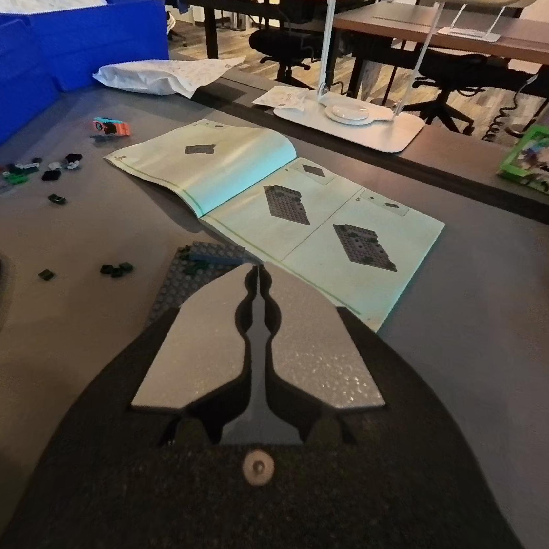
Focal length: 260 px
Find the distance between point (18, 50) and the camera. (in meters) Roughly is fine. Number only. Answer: 0.36
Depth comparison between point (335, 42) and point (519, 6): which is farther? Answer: point (335, 42)
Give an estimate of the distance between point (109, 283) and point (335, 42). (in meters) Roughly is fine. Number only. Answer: 2.10
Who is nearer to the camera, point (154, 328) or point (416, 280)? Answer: point (154, 328)
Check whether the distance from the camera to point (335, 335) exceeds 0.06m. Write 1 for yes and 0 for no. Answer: 1
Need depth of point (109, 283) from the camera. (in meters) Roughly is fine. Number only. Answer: 0.22
